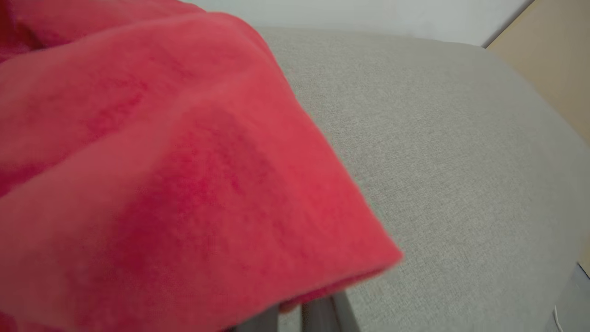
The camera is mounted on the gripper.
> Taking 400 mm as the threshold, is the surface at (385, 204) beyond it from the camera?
no
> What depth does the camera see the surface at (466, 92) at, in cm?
roughly 29.7 cm
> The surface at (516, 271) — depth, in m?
roughly 0.176 m
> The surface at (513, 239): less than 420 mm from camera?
yes
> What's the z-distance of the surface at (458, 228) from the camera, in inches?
roughly 7.1 in
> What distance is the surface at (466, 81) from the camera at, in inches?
roughly 12.4 in
